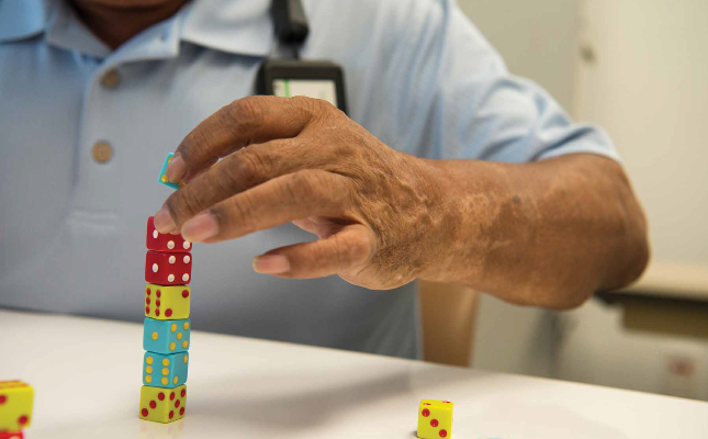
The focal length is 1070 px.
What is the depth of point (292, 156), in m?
0.499
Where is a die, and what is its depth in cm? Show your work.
Location: (163, 404)
Opposite edges: (141, 405), (186, 402)
Apparent size = √((186 - 141)² + (405 - 402)²) = 45 px
Real size ≈ 2.1 cm
Depth = focal length · real size / apparent size = 1070 · 2.1 / 45 = 49.9 cm
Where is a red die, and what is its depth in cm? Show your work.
Location: (168, 268)
Opposite edges: (145, 267), (191, 269)
Apparent size = √((191 - 145)² + (269 - 267)²) = 46 px
Real size ≈ 2.2 cm
Depth = focal length · real size / apparent size = 1070 · 2.2 / 46 = 51.2 cm
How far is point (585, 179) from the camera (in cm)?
74.5
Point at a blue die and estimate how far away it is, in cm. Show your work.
Location: (166, 336)
Opposite edges: (143, 337), (190, 333)
Apparent size = √((190 - 143)² + (337 - 333)²) = 47 px
Real size ≈ 2.3 cm
Depth = focal length · real size / apparent size = 1070 · 2.3 / 47 = 52.4 cm
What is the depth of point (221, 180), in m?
0.483
